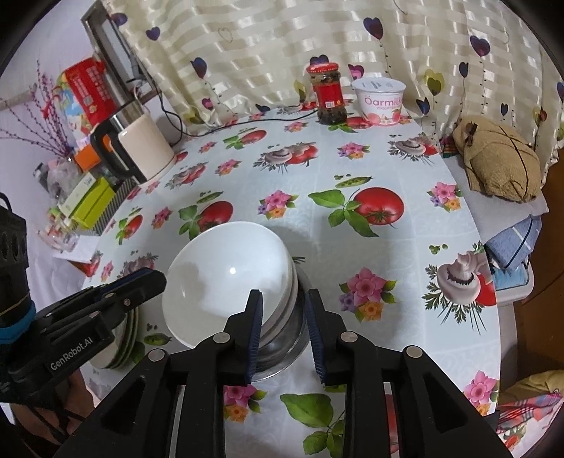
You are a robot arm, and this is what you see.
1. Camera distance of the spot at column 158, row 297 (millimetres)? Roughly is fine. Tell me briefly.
The spot at column 158, row 297 sits about 273 mm away.
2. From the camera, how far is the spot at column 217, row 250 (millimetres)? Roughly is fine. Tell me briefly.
Estimated at 175 mm.
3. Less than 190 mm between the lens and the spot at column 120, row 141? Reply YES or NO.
NO.
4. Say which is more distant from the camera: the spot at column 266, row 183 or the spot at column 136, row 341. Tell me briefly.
The spot at column 266, row 183 is farther.
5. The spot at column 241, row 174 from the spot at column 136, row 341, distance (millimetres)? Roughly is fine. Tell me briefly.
Close to 335 mm.
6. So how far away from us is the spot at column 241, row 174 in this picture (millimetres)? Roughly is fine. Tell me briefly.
Somewhere near 383 mm.
